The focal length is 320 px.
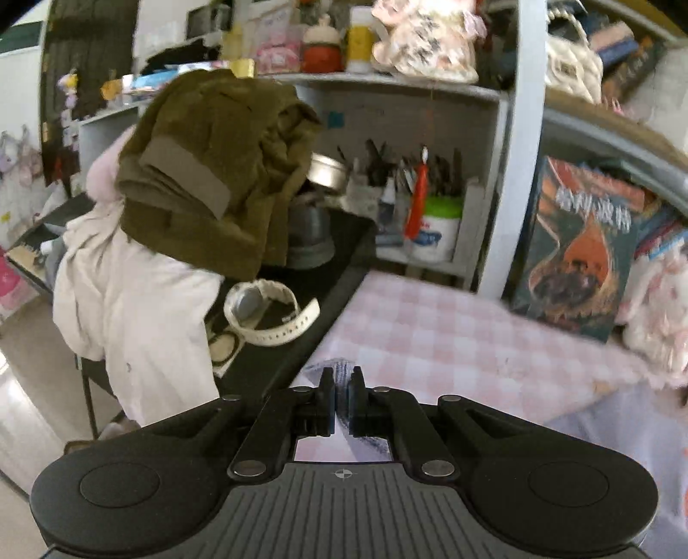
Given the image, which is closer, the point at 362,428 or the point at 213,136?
the point at 362,428

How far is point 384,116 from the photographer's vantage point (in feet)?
2.099

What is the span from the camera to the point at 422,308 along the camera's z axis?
1.383 ft

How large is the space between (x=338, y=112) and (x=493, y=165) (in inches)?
16.63

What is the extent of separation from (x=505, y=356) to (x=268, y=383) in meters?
0.267

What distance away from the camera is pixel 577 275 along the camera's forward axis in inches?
14.31

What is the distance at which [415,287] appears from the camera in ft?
1.538

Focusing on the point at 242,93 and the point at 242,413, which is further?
the point at 242,93

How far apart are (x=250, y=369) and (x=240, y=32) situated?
791 millimetres

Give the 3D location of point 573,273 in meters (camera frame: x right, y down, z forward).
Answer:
(0.318, -0.032, 0.366)

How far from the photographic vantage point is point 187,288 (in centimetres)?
29.6

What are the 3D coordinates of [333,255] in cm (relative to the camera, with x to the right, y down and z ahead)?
(-1.5, -5.3, 41.5)

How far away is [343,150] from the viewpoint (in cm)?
63.9

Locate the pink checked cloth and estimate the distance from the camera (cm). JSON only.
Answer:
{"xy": [452, 331], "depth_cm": 38.2}

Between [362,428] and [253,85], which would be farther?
[253,85]

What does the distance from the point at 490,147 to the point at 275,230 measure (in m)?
0.359

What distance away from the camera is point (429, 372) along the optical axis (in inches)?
12.58

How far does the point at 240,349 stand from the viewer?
30.1 cm
